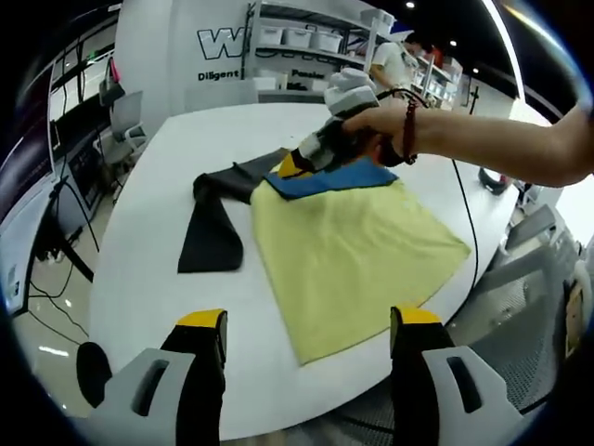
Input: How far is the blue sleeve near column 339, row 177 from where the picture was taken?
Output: 39.9 centimeters
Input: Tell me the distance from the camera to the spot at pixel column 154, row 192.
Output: 31.6 centimeters
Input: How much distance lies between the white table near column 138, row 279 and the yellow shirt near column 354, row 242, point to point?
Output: 31.3 centimeters
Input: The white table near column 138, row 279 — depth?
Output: 19.0 centimeters
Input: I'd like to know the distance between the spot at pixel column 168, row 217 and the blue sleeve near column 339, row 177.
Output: 33.7 centimeters
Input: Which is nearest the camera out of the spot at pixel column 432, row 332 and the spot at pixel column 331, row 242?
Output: The spot at pixel column 432, row 332
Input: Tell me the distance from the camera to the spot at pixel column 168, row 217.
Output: 27.5 centimeters
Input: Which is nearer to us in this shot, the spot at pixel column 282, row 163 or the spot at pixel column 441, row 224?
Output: The spot at pixel column 282, row 163
